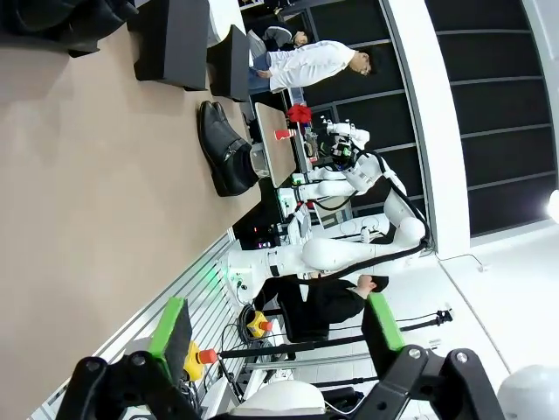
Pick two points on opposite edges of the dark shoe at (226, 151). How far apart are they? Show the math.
True size ≈ 26.3 cm
Edges: (210, 102), (241, 192)
Size in pixels = √((241 − 210)² + (192 − 102)²) = 95 px
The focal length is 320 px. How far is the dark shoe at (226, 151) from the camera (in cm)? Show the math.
Depth = focal length × true size / size in pixels = 320 × 26.3 / 95 = 88.6 cm
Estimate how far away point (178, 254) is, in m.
0.608
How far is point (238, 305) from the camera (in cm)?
113.9
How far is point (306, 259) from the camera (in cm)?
106.8
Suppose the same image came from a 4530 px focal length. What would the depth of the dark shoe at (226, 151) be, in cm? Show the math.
Depth = focal length × true size / size in pixels = 4530 × 26.3 / 95 = 1254.1 cm
